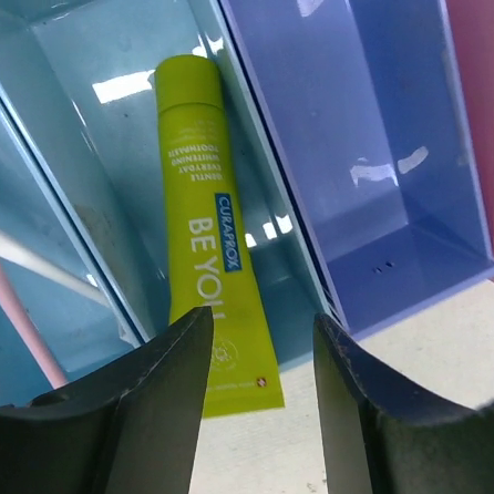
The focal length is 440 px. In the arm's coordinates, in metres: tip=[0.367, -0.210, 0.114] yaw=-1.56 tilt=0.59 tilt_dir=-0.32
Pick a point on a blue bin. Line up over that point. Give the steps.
Blue bin: at (91, 65)
Where the gripper would land: (249, 291)
Offset right in the image ≈ -0.060 m
Offset up in the image ≈ 0.089 m
Image right, in the arm's axes = (cos(yaw), sin(yaw)) = (cos(-1.56), sin(-1.56)) = (0.011, -1.000)
Image up, in the arm's axes = (-sin(yaw), cos(yaw)) = (1.000, 0.011)
Move = offset right · image right + offset up · image up = -0.060 · (0.011, -1.000) + 0.089 · (1.000, 0.011) = (0.088, 0.061) m
Goal = tip + move = (0.367, -0.210) + (0.088, 0.061) = (0.455, -0.149) m
Length of the move = √(0.088² + 0.061²) = 0.107 m
Lined up before moving (within 0.02 m)? 0.107 ≥ 0.02, so no
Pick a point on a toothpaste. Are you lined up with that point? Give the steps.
Toothpaste: at (199, 222)
Where the gripper would land: (249, 291)
Offset right in the image ≈ -0.018 m
Offset up in the image ≈ 0.027 m
Image right, in the arm's axes = (cos(yaw), sin(yaw)) = (cos(-1.56), sin(-1.56)) = (0.011, -1.000)
Image up, in the arm's axes = (-sin(yaw), cos(yaw)) = (1.000, 0.011)
Move = offset right · image right + offset up · image up = -0.018 · (0.011, -1.000) + 0.027 · (1.000, 0.011) = (0.027, 0.018) m
Goal = tip + move = (0.367, -0.210) + (0.027, 0.018) = (0.394, -0.192) m
Length of the move = √(0.027² + 0.018²) = 0.032 m
Lined up (within 0.02 m)? 0.032 ≥ 0.02, so no
